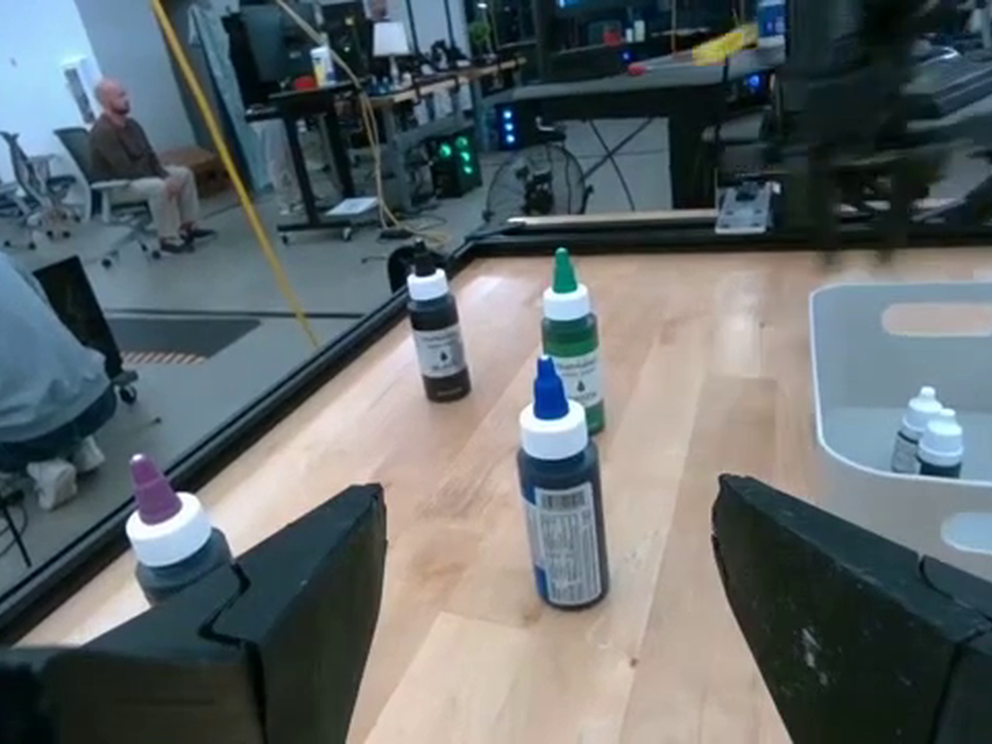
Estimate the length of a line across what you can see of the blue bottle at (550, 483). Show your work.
True size ≈ 3.3 cm
Edges: (519, 487), (597, 478)
Size in pixels = √((597 - 519)² + (487 - 478)²) = 79 px
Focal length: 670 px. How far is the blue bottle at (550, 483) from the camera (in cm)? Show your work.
Depth = focal length · true size / size in pixels = 670 · 3.3 / 79 = 28.0 cm
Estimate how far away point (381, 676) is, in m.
0.289
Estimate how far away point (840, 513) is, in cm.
25.3
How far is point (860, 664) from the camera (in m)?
0.071
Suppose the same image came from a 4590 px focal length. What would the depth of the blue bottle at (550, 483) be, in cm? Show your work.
Depth = focal length · true size / size in pixels = 4590 · 3.3 / 79 = 191.7 cm
